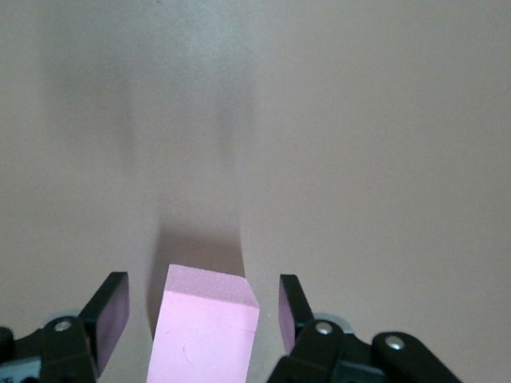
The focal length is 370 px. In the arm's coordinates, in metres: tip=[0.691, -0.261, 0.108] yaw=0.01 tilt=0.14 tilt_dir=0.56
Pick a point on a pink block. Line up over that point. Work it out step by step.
Pink block: at (209, 309)
Where the gripper would land: (195, 243)
Offset right in the image ~ 0.006 m
Offset up in the image ~ -0.027 m
Image right, in the arm's axes = (cos(yaw), sin(yaw)) = (cos(0.01), sin(0.01)) = (1.000, 0.010)
Image up, in the arm's axes = (-sin(yaw), cos(yaw)) = (-0.010, 1.000)
Move = offset right * image right + offset up * image up = 0.006 * (1.000, 0.010) + (-0.027) * (-0.010, 1.000) = (0.006, -0.027) m
Target = tip + move = (0.691, -0.261) + (0.006, -0.027) = (0.697, -0.288) m
Length of the move = sqrt(0.006**2 + (-0.027)**2) = 0.028 m
Already lined up (within 0.02 m)? 0.028 >= 0.02, so no
